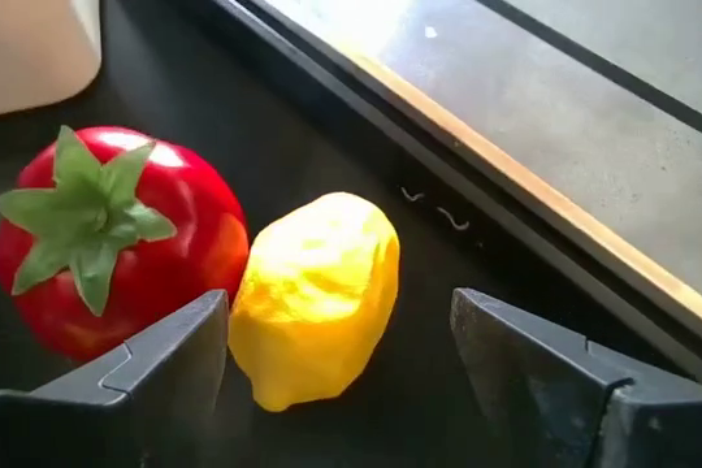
1. Width across the yellow lemon, please. Give it in inches.
1.8 inches
2. How far into the scene is the red tomato, counting from the camera? Give it in inches.
4.1 inches
3. depth from camera for the yellow lemon
Give it in inches.
4.5 inches
4. What is the longest dimension of the yellow lemon? Give it in inches.
2.8 inches
